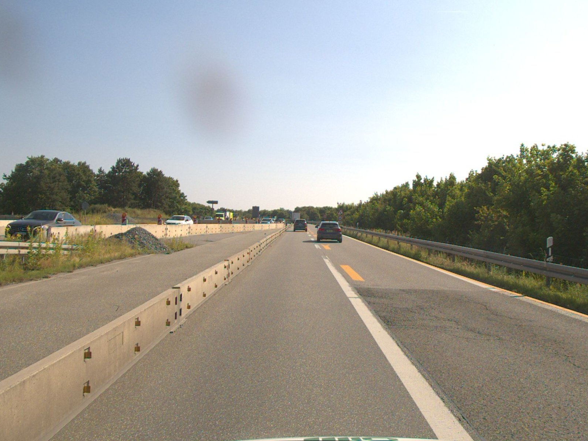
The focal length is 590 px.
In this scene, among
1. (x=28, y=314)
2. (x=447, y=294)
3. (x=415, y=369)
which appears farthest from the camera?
(x=447, y=294)

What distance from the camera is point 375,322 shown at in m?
8.84

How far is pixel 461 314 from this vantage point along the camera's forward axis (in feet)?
32.9

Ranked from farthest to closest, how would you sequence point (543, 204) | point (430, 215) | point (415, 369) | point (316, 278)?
1. point (430, 215)
2. point (543, 204)
3. point (316, 278)
4. point (415, 369)

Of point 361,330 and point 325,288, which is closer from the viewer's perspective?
point 361,330

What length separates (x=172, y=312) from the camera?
7964mm

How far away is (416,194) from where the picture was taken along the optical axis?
55.1m

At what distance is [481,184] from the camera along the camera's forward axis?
36.0 meters

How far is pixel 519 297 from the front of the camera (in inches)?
497

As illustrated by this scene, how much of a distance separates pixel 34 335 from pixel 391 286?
862cm

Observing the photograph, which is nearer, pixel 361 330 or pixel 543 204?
pixel 361 330

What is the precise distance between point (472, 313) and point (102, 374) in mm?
6988

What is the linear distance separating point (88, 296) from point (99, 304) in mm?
1228

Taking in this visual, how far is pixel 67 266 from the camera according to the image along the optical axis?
16902 mm

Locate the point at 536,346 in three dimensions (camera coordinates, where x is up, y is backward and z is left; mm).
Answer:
(-1544, -7522, -3120)

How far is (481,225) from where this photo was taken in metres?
31.6

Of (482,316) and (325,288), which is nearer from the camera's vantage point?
(482,316)

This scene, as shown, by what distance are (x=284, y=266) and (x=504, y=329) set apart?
454 inches

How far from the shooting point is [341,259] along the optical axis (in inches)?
935

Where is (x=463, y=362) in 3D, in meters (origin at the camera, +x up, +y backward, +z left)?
(-1.50, -6.52, -1.88)

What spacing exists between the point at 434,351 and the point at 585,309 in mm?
5859

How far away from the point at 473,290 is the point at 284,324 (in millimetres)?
6745

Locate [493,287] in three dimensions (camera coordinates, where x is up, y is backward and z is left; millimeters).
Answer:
(-1599, -14701, -5004)
